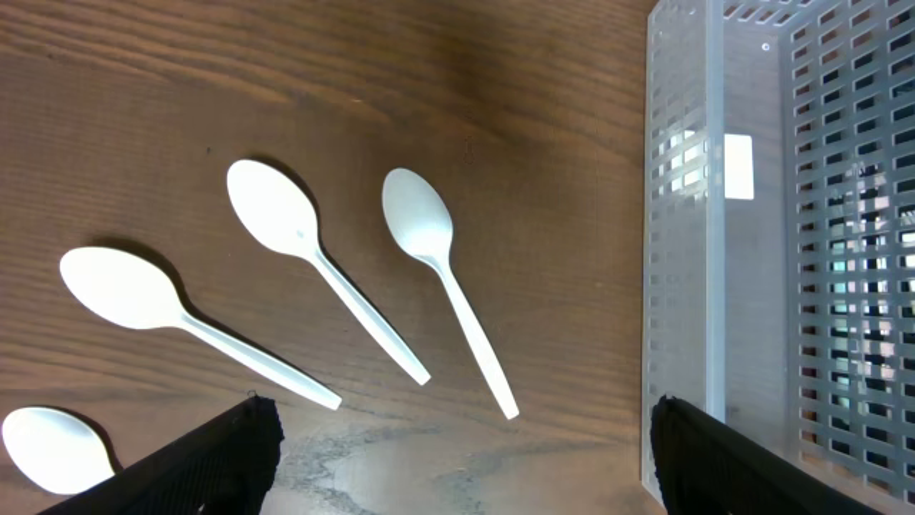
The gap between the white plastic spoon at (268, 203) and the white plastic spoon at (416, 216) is 0.03 metres.
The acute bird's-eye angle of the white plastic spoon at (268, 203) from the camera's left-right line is 45°.
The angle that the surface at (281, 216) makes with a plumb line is 85°.
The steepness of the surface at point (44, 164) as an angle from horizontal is 0°.
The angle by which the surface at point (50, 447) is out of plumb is 88°.
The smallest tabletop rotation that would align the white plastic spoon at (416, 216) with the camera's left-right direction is 63°.
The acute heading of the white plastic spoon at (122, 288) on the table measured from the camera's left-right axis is 23°.
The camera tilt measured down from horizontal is 82°.
